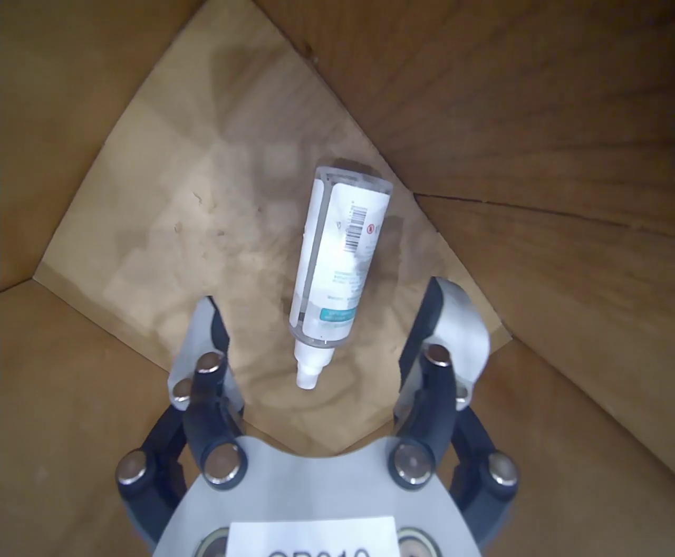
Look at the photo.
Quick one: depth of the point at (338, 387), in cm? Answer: It's roughly 21.7 cm from the lens.
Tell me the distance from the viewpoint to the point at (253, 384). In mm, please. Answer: 210 mm.
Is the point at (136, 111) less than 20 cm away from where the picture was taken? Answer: yes
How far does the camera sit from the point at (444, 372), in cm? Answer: That's 7.7 cm.
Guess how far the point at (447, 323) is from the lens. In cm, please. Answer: 9.0 cm or so.
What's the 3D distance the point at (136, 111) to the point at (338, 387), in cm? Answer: Around 23.1 cm.
